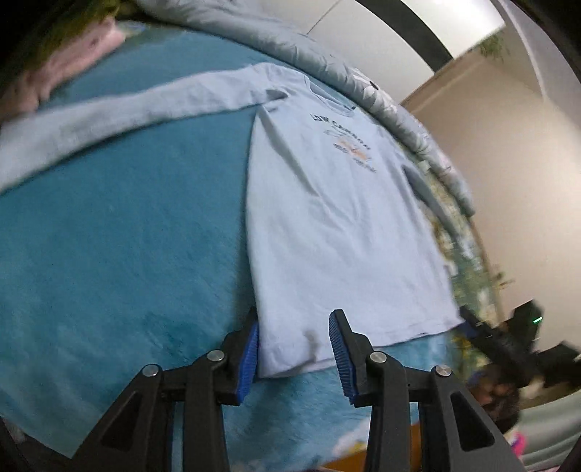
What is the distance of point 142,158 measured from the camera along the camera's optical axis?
0.396 ft

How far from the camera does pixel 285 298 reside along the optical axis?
13.5 centimetres

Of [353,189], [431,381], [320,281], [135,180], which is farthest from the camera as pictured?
[353,189]

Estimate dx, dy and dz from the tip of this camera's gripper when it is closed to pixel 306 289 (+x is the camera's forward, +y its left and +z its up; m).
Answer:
(0.018, -0.009, 0.012)

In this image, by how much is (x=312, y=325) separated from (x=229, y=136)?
6.88 inches

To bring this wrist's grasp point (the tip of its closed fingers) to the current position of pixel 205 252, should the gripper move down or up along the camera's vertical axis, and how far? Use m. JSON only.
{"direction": "up", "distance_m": 0.037}

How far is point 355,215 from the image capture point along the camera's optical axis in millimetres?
220

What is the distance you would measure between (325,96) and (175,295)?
1.489 feet

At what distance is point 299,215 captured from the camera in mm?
175

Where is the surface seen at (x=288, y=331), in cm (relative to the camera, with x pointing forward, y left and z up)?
(12.6, 0.3, -4.4)

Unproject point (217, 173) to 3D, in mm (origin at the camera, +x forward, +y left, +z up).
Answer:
(153, 57, 62)

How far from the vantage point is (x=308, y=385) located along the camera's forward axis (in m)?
0.123

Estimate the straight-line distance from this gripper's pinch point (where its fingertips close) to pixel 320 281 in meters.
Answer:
0.038

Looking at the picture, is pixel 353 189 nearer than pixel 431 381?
No

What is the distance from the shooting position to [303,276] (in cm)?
15.2

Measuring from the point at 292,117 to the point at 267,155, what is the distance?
11.4 centimetres

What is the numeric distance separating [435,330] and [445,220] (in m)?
0.342

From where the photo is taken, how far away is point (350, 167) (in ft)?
0.890

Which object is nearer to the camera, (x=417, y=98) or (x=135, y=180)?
(x=135, y=180)

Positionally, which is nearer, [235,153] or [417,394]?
[417,394]

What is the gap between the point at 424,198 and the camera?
429 millimetres

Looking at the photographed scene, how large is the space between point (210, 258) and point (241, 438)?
0.104 metres

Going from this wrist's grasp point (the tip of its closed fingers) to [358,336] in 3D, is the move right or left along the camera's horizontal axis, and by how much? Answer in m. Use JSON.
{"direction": "right", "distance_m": 0.030}

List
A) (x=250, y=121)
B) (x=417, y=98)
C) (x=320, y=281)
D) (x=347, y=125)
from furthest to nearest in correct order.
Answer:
(x=417, y=98) > (x=347, y=125) > (x=250, y=121) > (x=320, y=281)

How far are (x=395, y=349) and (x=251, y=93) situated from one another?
332 millimetres

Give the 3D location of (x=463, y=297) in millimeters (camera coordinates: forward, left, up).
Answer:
(351, -343, -84)

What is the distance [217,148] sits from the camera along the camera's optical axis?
0.537ft
